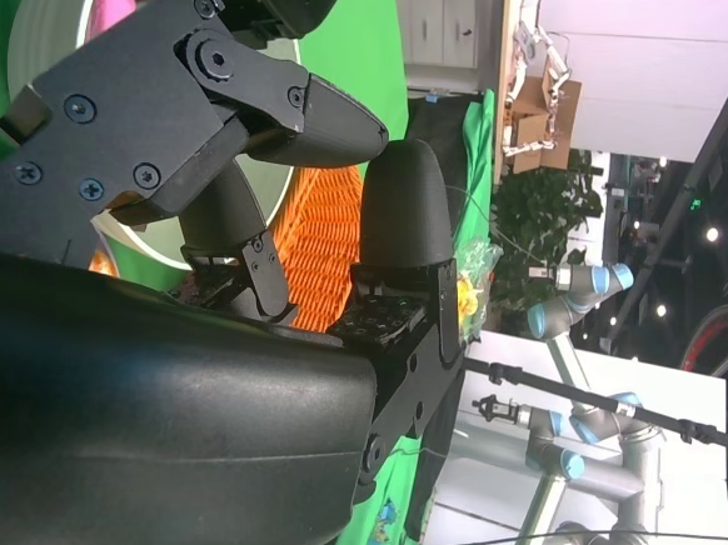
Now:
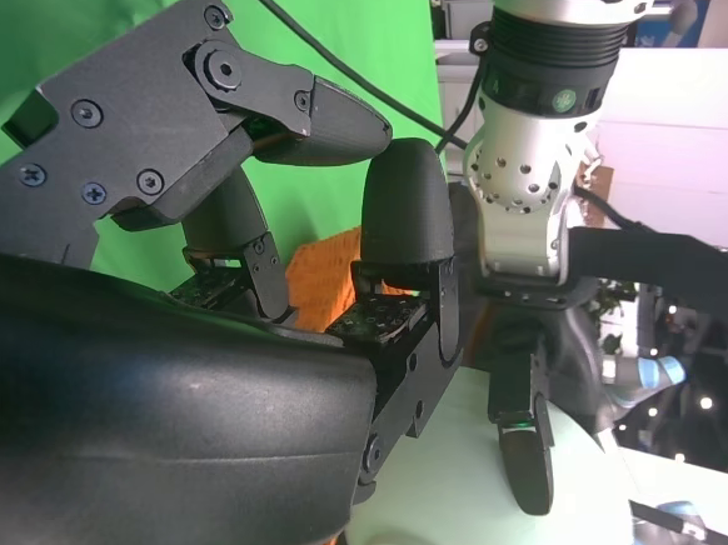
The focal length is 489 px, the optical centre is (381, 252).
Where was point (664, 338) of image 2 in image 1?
[627, 252]
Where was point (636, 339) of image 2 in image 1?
[601, 254]
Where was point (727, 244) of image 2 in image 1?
[687, 158]
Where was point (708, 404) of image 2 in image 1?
[663, 312]
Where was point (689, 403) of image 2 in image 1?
[647, 312]
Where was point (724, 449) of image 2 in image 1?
[675, 352]
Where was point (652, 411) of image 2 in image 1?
[612, 321]
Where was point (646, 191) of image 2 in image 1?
[612, 106]
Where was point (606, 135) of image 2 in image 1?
[574, 48]
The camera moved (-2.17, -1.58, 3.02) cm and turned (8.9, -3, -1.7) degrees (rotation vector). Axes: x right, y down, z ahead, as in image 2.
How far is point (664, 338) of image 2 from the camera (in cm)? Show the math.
In image 1: (627, 252)
Lens distortion: small
With the camera's turn undone = (627, 252) rotated by (-8.9, 3, 1.7) degrees = (662, 338)
Disparity in x = 662 - 664 = -2 px, too small to triangulate
Depth by eye ≈ 589.5 cm
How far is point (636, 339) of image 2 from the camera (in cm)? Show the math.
In image 1: (601, 254)
Lens distortion: small
With the camera's turn undone = (601, 254) rotated by (-8.9, 3, 1.7) degrees = (635, 339)
Disparity in x = 635 - 636 = -1 px, too small to triangulate
Depth by eye ≈ 565.8 cm
